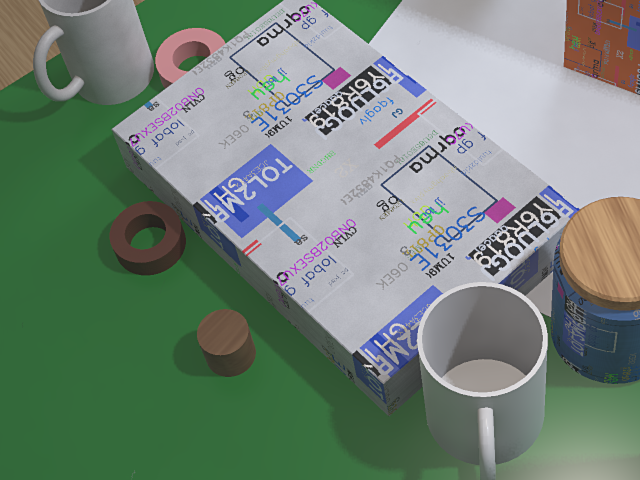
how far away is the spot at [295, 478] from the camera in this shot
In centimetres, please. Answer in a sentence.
By my estimate, the spot at [295, 478] is 97.5 cm from the camera.
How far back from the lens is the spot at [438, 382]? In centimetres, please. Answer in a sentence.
The image puts the spot at [438, 382] at a depth of 88.3 cm.
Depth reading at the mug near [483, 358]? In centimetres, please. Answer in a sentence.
The mug near [483, 358] has a depth from the camera of 100.1 cm.
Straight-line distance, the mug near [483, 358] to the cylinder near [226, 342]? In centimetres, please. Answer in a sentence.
The segment joining the mug near [483, 358] and the cylinder near [226, 342] has a length of 18.3 cm.
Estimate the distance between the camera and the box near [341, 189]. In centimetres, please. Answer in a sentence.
The distance between the lens and the box near [341, 189] is 103.4 cm.
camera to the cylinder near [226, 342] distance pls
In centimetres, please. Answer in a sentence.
The estimated depth of the cylinder near [226, 342] from the camera is 99.9 cm.
